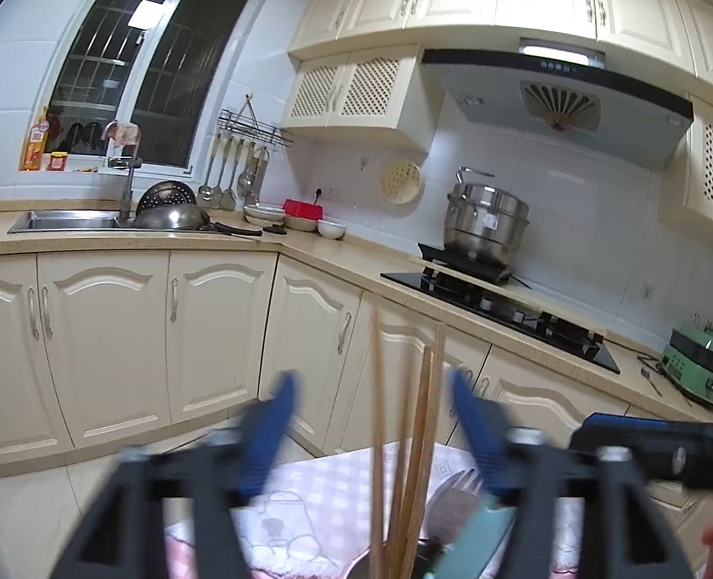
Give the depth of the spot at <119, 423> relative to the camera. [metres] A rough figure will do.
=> About 0.79 m from the camera.
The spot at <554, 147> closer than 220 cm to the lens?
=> yes
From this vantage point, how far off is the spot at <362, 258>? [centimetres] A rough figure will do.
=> It's 121 cm away.
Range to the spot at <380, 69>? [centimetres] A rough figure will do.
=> The spot at <380, 69> sits about 114 cm away.
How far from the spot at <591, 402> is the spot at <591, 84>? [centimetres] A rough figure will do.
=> I get 86 cm.
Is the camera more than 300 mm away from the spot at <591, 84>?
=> yes
